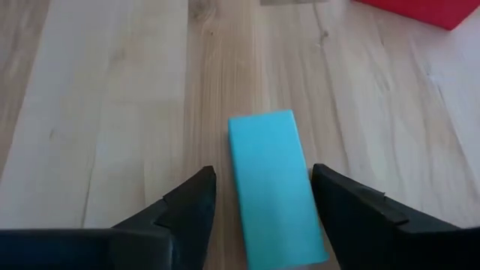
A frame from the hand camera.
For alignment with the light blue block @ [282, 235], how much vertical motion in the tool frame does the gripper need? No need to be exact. Move 5 millimeters down.
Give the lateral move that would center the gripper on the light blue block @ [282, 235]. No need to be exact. Just about 3 millimeters right.
